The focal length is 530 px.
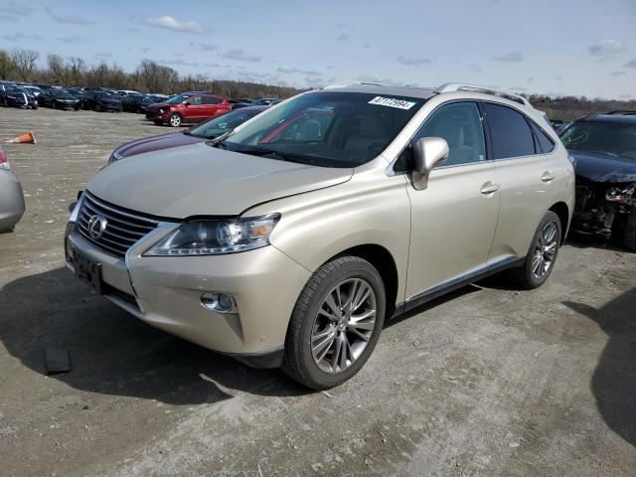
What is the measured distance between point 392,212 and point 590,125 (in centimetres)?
649

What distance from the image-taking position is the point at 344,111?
3.92 metres

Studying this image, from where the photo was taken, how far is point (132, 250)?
272 cm

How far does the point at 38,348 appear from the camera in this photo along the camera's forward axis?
342cm

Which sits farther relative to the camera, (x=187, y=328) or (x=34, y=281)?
(x=34, y=281)

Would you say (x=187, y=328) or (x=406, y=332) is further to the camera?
(x=406, y=332)

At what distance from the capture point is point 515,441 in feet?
9.27

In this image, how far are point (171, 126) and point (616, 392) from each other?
26.3 m

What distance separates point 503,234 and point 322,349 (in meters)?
2.02

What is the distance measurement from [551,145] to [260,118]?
9.02ft

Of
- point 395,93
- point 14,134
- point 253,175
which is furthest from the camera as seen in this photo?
point 14,134

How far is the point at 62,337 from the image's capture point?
3.57m

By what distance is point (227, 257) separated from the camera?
2.56 m

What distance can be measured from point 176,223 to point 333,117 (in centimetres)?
174

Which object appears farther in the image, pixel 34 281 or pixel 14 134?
pixel 14 134

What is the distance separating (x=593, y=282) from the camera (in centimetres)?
559

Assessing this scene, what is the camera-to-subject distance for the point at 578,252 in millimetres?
6730

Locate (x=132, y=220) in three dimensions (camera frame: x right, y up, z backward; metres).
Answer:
(-0.98, 0.10, -2.82)

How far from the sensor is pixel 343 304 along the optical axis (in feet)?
10.2

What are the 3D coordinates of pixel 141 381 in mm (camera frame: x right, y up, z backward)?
(-1039, -840, -3137)

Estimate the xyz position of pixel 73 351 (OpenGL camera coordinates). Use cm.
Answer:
(-157, -72, -341)

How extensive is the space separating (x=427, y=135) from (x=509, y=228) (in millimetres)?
1246

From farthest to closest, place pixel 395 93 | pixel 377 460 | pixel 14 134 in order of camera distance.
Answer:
pixel 14 134 > pixel 395 93 > pixel 377 460
